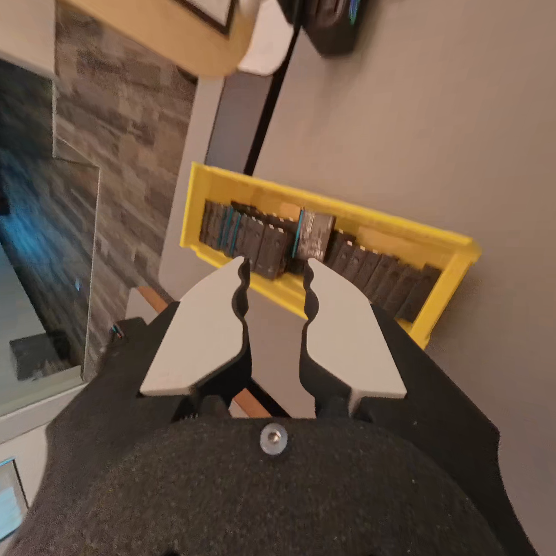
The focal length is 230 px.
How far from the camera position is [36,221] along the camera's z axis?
3600mm

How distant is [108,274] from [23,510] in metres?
2.497

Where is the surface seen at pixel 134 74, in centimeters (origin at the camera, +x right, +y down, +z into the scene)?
(-104.4, -148.2, 169.7)

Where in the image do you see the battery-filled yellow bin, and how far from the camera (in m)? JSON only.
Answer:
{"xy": [451, 270], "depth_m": 0.192}

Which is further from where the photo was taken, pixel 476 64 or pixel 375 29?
pixel 375 29

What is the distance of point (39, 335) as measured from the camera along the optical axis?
133.16 inches

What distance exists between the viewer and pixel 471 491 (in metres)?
0.046

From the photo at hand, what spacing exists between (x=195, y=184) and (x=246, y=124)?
0.143 meters

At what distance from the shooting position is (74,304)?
3064 mm

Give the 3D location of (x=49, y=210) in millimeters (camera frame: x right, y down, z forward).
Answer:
(-3094, -921, 3165)

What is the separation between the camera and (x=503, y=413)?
0.224 metres

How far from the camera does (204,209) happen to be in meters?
0.306

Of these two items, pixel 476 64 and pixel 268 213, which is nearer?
pixel 476 64

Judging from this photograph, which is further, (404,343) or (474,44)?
(474,44)

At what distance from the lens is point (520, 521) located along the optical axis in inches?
8.92

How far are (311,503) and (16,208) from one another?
636.6 cm

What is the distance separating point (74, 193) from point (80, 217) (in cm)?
30.5

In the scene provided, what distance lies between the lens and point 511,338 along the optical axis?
214mm
